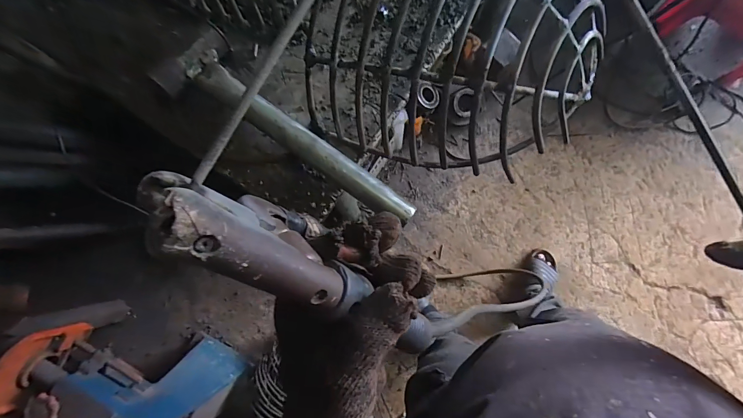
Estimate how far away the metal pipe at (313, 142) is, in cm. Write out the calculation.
Opposite edges: (203, 70), (408, 219)
Actual size ≈ 20.5 cm
Apparent size = √((408 − 203)² + (219 − 70)²) = 253 px
Focal length ≈ 370 px
Depth = focal length × actual size ÷ apparent size = 370 × 20.5 ÷ 253 = 30.0 cm
